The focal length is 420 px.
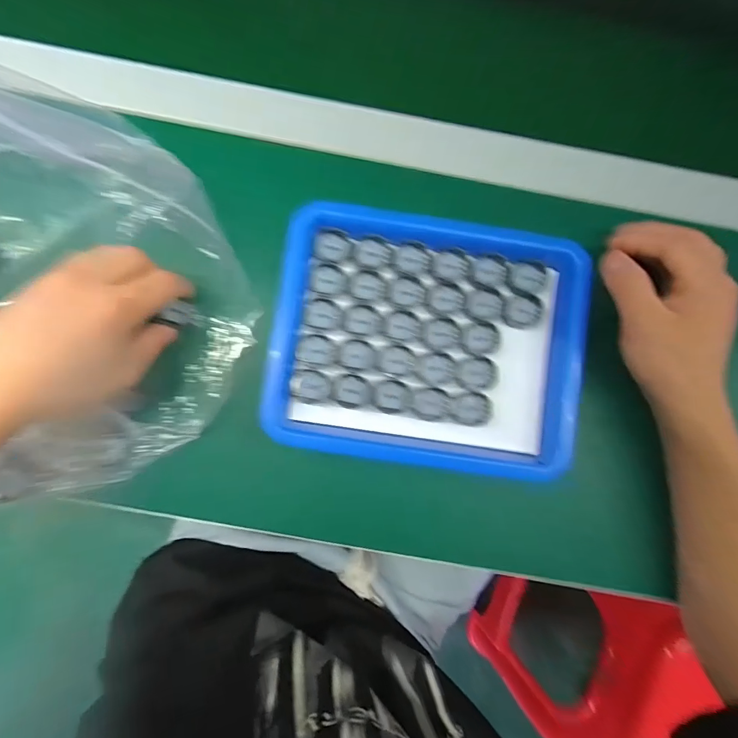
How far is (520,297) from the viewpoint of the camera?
0.312 m

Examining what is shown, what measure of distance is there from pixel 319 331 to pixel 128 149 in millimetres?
180

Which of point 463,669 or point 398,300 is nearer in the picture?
point 398,300

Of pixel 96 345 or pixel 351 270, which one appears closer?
pixel 96 345

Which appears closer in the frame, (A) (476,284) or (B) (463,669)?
(A) (476,284)

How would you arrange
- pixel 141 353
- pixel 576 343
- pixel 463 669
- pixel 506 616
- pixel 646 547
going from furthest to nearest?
pixel 463 669 > pixel 506 616 > pixel 646 547 > pixel 576 343 > pixel 141 353

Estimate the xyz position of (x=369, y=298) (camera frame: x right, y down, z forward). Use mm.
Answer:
(0, -52, 309)

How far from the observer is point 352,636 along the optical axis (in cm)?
35.6

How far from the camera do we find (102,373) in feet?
0.769

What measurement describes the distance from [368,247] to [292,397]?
0.407 ft

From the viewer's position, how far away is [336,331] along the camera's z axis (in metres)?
0.305

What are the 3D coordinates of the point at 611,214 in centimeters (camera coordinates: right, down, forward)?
(18.5, -11.8, 31.7)

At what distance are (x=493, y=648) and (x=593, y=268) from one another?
90.8 cm

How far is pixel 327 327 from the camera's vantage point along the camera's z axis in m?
0.306

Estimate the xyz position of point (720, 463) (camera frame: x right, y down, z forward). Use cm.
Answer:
(23.6, 6.3, 28.0)

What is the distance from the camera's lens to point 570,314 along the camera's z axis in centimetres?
30.3

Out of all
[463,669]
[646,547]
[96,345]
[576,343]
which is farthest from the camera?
[463,669]

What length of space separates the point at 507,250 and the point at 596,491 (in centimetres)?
23.6

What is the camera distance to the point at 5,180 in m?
0.318

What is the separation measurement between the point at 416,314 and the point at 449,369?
48 mm

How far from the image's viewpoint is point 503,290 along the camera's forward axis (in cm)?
31.2

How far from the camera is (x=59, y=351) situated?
221mm

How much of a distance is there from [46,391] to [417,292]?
23.5 centimetres
